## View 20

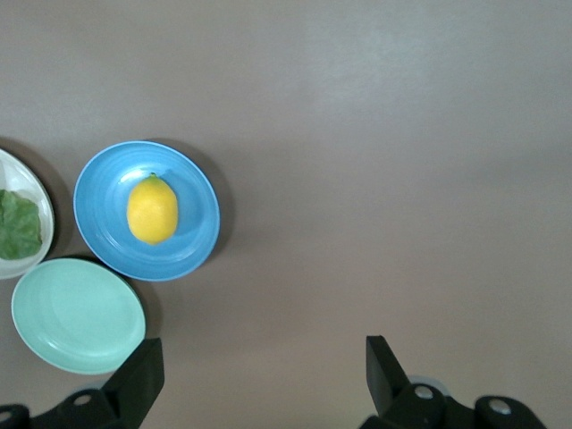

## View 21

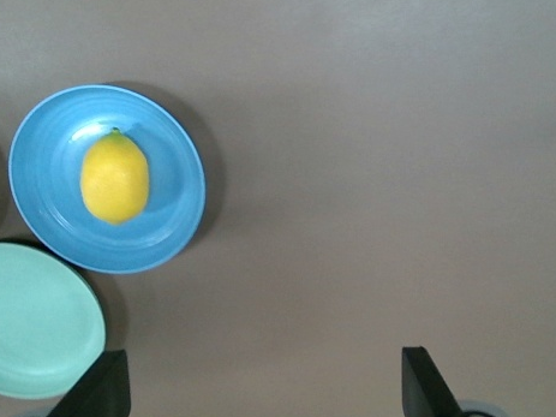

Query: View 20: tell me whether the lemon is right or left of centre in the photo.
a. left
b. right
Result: a.
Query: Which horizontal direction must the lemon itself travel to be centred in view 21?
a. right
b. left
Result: a.
